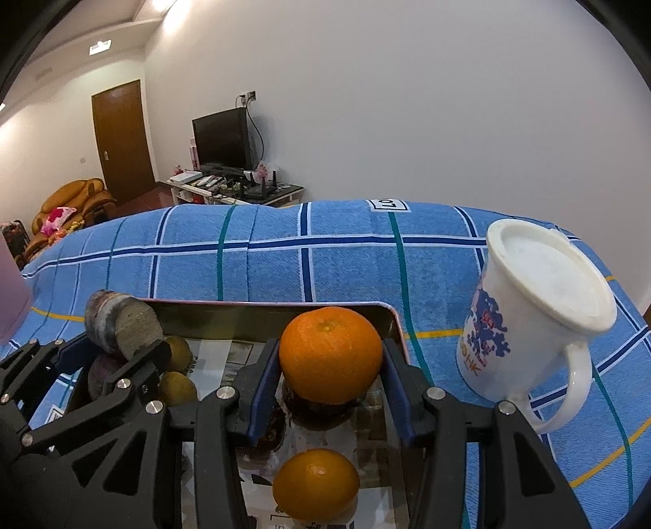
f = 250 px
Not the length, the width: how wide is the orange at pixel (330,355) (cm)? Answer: Roughly 4.3 cm.
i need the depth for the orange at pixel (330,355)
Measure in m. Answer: Roughly 0.092 m.
